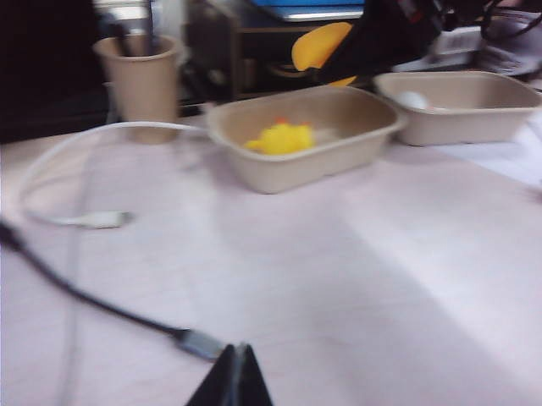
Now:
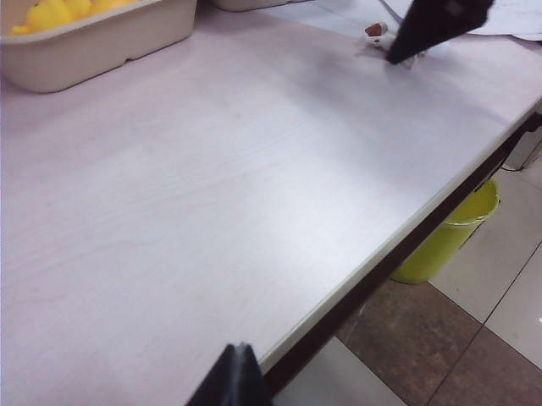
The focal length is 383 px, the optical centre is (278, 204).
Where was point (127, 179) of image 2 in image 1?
[323, 279]
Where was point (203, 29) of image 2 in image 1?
[386, 157]
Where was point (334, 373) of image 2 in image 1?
out of view
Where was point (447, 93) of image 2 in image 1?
out of view
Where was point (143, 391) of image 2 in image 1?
out of view
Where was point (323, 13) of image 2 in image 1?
[496, 157]
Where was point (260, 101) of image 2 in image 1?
[436, 231]
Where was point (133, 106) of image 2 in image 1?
[328, 215]
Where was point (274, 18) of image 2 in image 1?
[449, 155]
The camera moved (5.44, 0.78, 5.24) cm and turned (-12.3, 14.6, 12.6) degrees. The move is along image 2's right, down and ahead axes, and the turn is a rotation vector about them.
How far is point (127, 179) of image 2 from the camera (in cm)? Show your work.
Same point in image 1: (323, 279)
Lens distortion: small
Without the rotation = (323, 279) rotated by (12.3, -14.6, -12.6) degrees = (231, 195)
Parallax in x = 231 - 127 = 104 px
Pixels from centre = 231 - 278 = -47 px
Depth = (focal length * move right - pixels from centre * move ahead) / parallax = (383 * 5.44 - (-47) * 5.24) / 104 = (2083.52 - (-246.28)) / 104 = 2329.8 / 104 = 22.4 cm
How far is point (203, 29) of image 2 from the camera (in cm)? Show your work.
Same point in image 1: (386, 157)
Lens distortion: small
Without the rotation = (386, 157) rotated by (12.3, -14.6, -12.6) degrees = (267, 61)
Parallax in x = 267 - 203 = 64 px
Pixels from centre = 267 - 278 = -11 px
Depth = (focal length * move right - pixels from centre * move ahead) / parallax = (383 * 5.44 - (-11) * 5.24) / 64 = (2083.52 - (-57.64)) / 64 = 2141.16 / 64 = 33.5 cm
